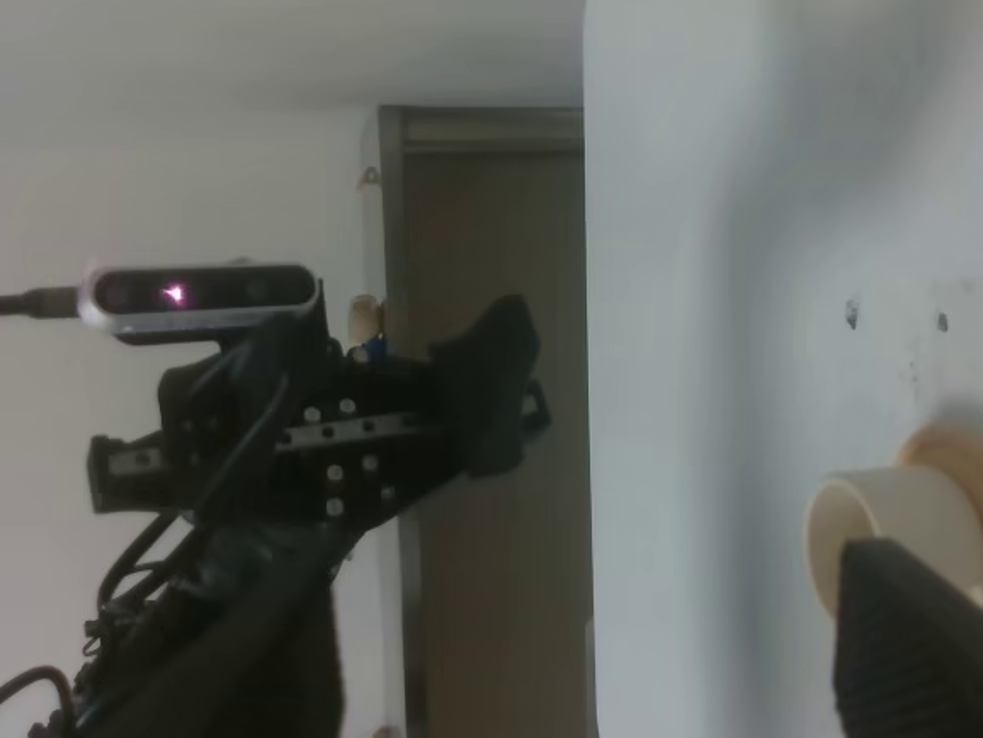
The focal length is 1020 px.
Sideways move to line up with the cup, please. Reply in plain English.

The left-right offset of the cup with respect to the end effector is 4.4 inches right.

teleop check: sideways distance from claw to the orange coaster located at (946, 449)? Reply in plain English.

Taken left-right from the claw, the orange coaster is located 5.1 inches right.

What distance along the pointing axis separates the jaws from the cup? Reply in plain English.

The approach depth from the fingertips to the cup is about 7.0 inches.

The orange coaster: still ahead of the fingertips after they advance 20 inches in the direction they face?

No

